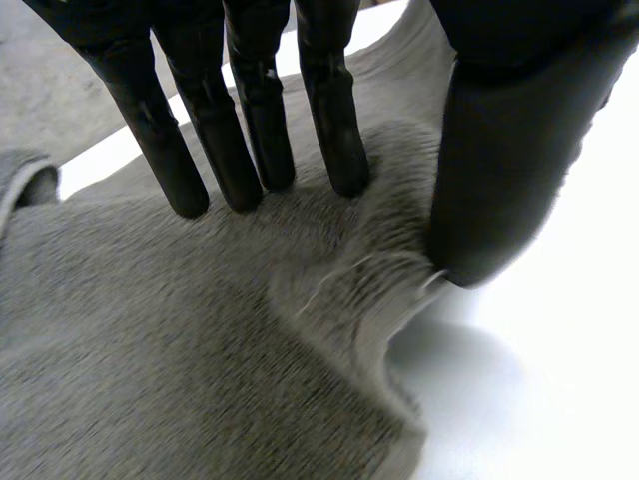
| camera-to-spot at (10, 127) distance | 54.5 cm |
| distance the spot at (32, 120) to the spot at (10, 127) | 3.0 cm |
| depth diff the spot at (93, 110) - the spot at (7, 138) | 8.5 cm |
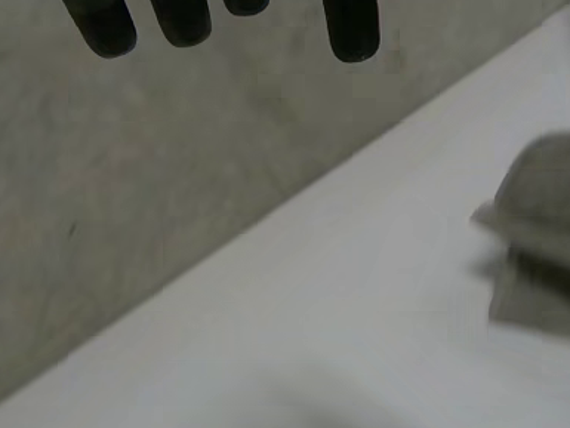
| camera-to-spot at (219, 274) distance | 57.6 cm |
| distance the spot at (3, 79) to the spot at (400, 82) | 43.1 cm |
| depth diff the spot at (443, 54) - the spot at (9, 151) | 19.1 cm |
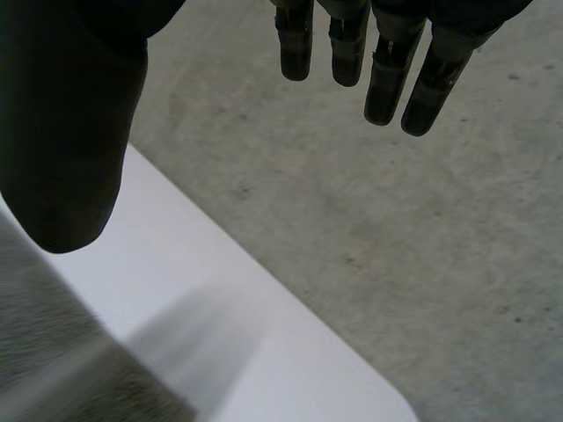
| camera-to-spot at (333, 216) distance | 54.1 cm |
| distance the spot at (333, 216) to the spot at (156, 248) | 26.4 cm |
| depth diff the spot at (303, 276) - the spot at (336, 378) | 10.1 cm |
